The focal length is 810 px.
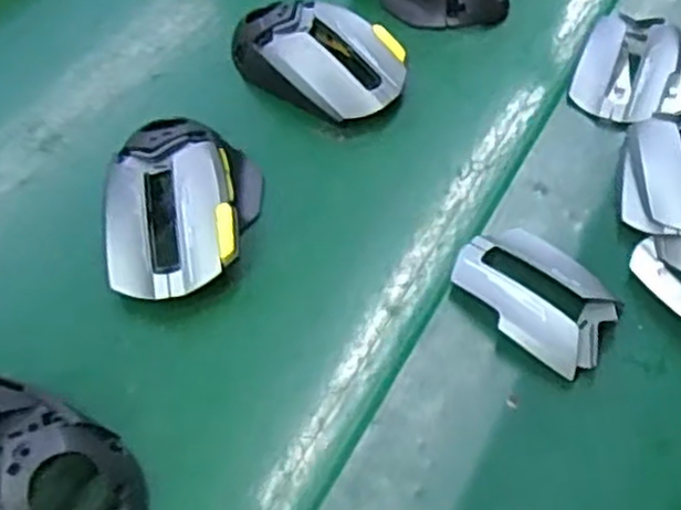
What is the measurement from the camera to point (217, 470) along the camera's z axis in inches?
13.72

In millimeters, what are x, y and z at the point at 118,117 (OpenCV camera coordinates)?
(-125, -79, 479)

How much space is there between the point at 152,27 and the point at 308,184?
0.574ft

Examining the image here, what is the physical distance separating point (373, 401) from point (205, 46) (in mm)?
267

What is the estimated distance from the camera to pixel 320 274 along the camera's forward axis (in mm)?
411

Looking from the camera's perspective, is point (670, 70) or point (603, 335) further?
point (670, 70)

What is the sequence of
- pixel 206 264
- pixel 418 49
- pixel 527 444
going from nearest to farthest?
pixel 527 444 → pixel 206 264 → pixel 418 49

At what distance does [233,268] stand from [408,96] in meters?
0.155

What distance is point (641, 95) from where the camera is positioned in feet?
1.475

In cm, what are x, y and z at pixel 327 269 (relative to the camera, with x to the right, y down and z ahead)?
(-0.6, 0.7, 41.4)

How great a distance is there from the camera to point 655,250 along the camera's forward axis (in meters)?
0.398

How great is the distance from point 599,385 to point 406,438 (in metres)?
0.091

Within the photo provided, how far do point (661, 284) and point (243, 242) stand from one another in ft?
0.686

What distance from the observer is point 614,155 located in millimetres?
435

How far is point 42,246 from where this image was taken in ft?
1.376

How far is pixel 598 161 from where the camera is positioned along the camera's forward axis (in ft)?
1.426

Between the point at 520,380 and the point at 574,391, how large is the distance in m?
0.025

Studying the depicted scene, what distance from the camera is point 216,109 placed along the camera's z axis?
476 mm

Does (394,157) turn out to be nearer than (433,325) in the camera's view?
No

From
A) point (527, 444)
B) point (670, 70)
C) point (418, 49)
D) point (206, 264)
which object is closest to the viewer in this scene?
point (527, 444)

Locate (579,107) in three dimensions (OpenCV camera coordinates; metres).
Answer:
(0.139, -0.086, 0.456)

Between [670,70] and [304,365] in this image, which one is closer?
[304,365]

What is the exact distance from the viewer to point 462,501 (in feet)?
1.096
